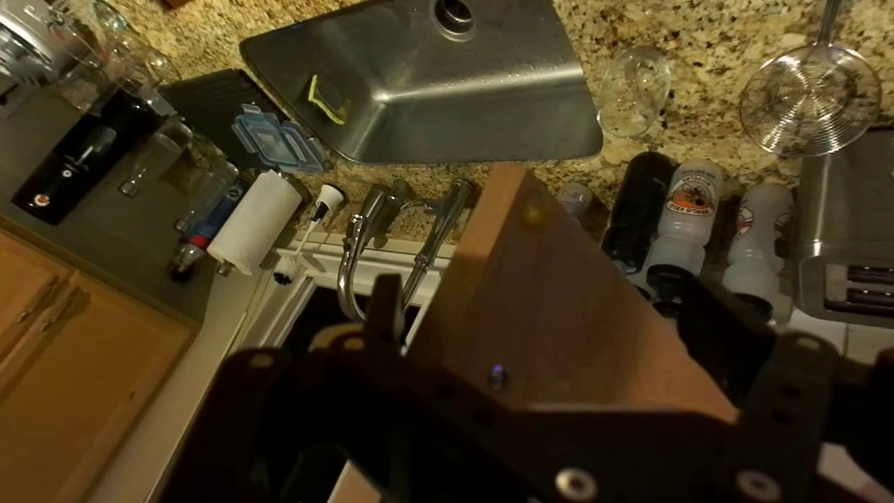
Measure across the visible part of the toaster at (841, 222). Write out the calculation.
Actual span ≈ 22.5 cm
Edge pixels: (841, 149), (841, 321)
Apparent span = 321 - 149 = 172 px
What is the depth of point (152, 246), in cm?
157.3
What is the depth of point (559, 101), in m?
1.06
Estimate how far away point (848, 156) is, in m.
0.64
